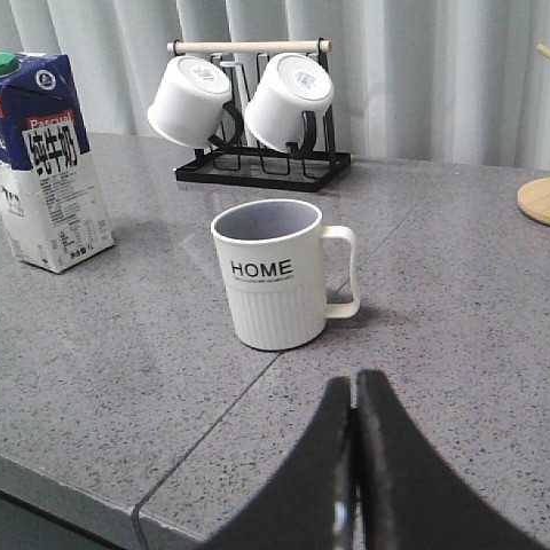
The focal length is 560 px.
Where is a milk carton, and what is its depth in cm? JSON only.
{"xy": [38, 160], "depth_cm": 52.5}
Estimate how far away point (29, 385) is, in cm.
41.9
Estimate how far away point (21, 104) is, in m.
0.500
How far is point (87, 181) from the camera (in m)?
0.575
